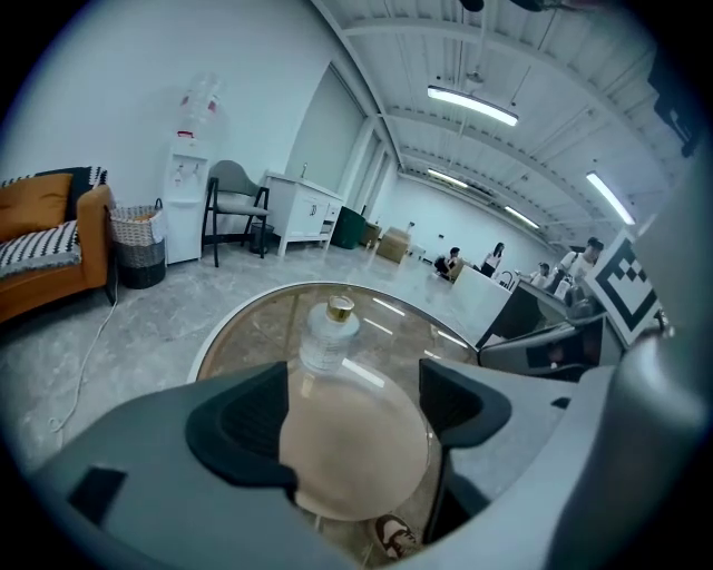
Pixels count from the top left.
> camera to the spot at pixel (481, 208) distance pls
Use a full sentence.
The z-distance from the camera to the spot at pixel (481, 208) is 4.40 m.
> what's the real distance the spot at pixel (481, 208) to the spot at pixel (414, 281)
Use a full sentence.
distance from the spot at pixel (481, 208) to the spot at pixel (414, 281) is roughly 4.17 m
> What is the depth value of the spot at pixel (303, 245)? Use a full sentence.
The spot at pixel (303, 245) appears at a camera distance of 2.28 m.
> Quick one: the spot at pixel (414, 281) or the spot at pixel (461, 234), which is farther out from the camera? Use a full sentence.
In this photo, of the spot at pixel (461, 234) and the spot at pixel (414, 281), the more distant one is the spot at pixel (461, 234).
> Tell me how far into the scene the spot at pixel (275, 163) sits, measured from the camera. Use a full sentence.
The estimated depth of the spot at pixel (275, 163) from the camera is 1.46 m.
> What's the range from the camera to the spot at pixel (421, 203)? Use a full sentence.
The range from the camera to the spot at pixel (421, 203) is 5.03 m.
